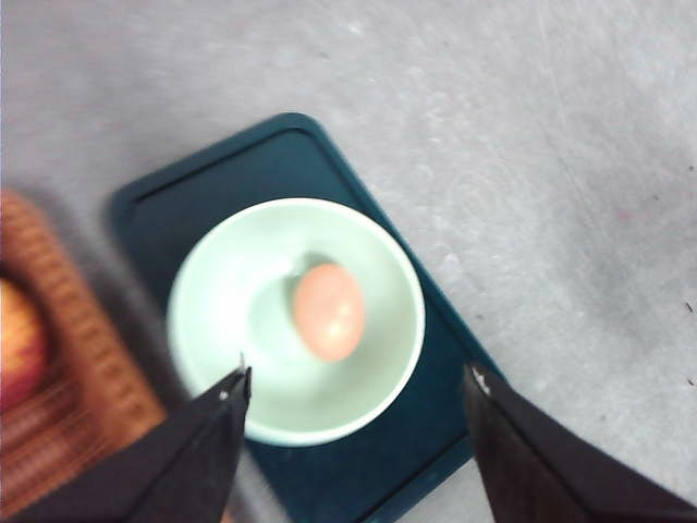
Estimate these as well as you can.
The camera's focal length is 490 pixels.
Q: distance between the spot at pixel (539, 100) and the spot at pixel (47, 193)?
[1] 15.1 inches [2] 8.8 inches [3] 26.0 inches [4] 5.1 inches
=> [1] 15.1 inches
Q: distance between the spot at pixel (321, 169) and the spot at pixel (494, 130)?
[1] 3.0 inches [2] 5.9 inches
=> [2] 5.9 inches
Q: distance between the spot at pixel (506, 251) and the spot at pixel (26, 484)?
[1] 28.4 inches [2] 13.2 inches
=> [2] 13.2 inches
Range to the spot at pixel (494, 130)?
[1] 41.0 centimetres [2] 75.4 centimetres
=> [1] 41.0 centimetres
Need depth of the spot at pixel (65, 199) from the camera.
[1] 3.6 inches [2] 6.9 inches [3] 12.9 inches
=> [3] 12.9 inches
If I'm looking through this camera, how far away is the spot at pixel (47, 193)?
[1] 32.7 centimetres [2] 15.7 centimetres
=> [1] 32.7 centimetres
